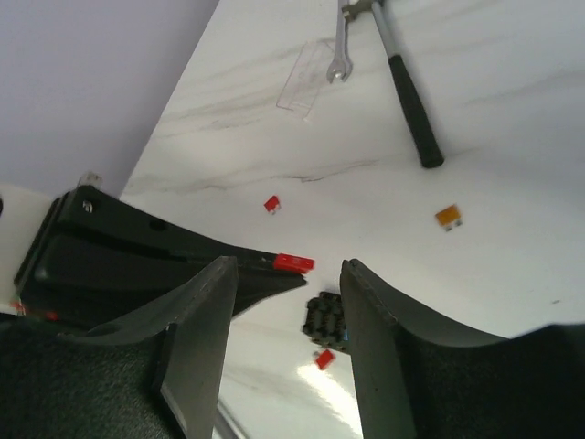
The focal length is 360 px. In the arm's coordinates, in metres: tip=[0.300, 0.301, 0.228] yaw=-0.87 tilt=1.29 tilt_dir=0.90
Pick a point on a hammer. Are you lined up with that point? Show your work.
Hammer: at (403, 78)
Going straight down, the gripper lands at: (425, 311)
Offset right in the picture ≈ 0.013 m (as if seen from straight overhead; perspective puts the point's pixel left of the landing spot)
Offset up in the picture ≈ 0.230 m
Picture right, in the arm's axes = (cos(yaw), sin(yaw)) = (cos(-0.87), sin(-0.87)) = (0.645, -0.764)
Picture up, in the arm's axes = (-sin(yaw), cos(yaw)) = (0.764, 0.645)
Move = offset right · picture right + offset up · picture up = 0.013 · (0.645, -0.764) + 0.230 · (0.764, 0.645) = (0.184, 0.138) m
New position = tip + move = (0.300, 0.301) + (0.184, 0.138) = (0.484, 0.439) m
Length of the move = √(0.184² + 0.138²) = 0.230 m
Lined up (within 0.02 m)? 0.230 ≥ 0.02, so no
